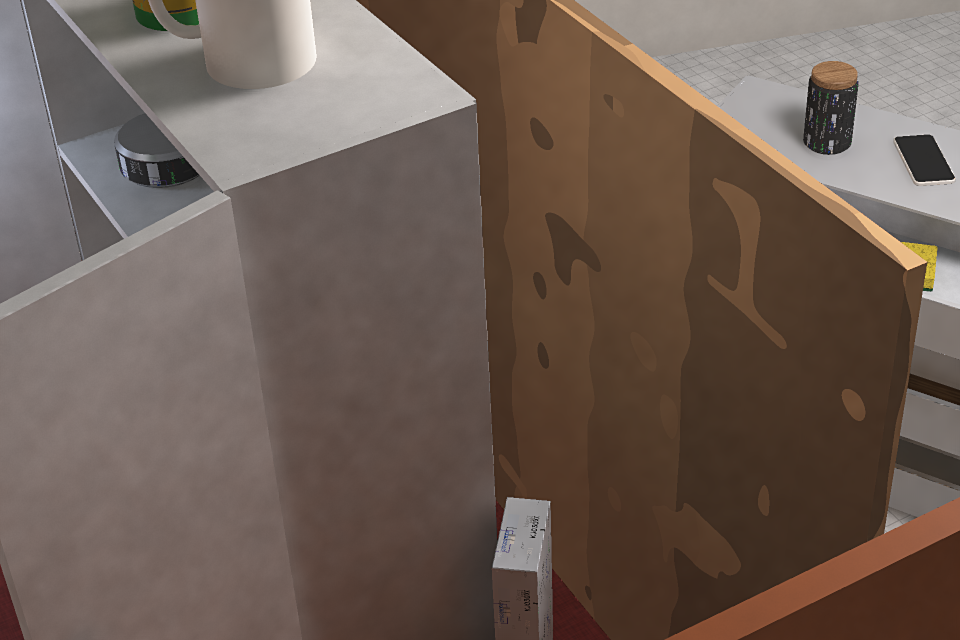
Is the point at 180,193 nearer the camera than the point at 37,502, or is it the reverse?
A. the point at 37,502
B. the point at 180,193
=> A
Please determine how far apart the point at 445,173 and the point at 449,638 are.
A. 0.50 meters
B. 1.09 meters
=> A
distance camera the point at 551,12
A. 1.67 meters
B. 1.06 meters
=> A
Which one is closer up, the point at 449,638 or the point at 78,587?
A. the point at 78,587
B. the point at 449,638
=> A
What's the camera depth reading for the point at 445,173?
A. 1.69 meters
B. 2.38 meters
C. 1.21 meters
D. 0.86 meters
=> C
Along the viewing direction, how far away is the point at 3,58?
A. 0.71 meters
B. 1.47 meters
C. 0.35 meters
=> B
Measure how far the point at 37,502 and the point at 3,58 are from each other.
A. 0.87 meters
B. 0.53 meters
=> B
